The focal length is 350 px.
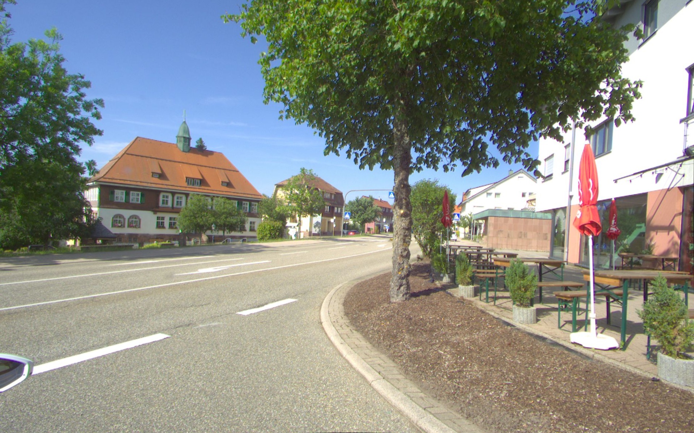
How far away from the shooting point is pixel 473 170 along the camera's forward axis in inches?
286

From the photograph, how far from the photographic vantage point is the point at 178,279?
9608mm

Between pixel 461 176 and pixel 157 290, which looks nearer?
pixel 461 176

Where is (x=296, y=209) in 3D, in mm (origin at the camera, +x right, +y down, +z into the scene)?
(-4680, -1244, 32559)

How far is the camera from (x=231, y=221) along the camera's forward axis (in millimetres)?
55068

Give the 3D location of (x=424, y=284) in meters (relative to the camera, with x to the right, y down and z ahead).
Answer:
(1.84, 1.39, 8.41)

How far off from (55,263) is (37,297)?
256 inches

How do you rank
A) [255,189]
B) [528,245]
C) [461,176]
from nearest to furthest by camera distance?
[461,176] → [528,245] → [255,189]

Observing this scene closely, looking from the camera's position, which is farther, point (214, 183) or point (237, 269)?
point (214, 183)

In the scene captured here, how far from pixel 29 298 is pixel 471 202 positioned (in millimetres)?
65966

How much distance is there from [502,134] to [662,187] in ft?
19.1

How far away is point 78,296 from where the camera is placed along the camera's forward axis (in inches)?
290

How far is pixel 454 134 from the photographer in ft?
19.5

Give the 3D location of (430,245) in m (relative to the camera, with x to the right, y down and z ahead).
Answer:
(3.88, 1.02, 16.64)

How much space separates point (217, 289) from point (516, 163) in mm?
7451

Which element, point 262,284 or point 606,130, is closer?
point 262,284

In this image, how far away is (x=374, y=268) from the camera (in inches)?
546

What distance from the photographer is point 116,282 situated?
8932 mm

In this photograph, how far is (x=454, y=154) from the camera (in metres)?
7.56

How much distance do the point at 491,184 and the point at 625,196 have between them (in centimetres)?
5821

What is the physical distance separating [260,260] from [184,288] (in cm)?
650

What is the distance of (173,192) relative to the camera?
5952cm

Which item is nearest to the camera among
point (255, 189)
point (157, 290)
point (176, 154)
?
point (157, 290)
